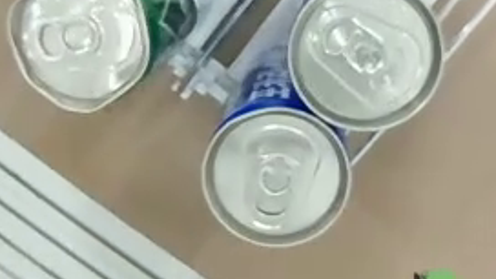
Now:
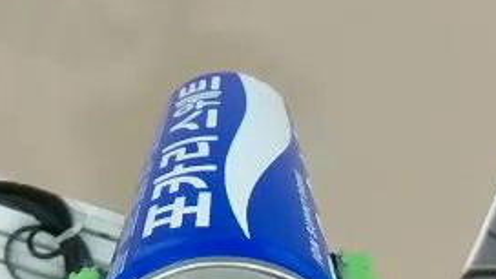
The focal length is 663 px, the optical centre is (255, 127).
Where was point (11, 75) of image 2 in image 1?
[398, 271]
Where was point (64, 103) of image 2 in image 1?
out of view
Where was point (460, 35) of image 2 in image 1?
out of view
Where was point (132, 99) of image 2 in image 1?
out of view
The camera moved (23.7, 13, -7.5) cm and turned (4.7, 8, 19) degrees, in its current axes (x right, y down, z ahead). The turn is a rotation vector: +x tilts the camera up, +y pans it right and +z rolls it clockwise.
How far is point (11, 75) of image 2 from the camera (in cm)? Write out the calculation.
Match in image 1: (398, 271)
Lens distortion: too large to triangulate
Depth ≈ 45.8 cm
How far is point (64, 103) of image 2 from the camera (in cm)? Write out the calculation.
Match in image 1: out of view, so can't triangulate
Depth ≈ 46.7 cm
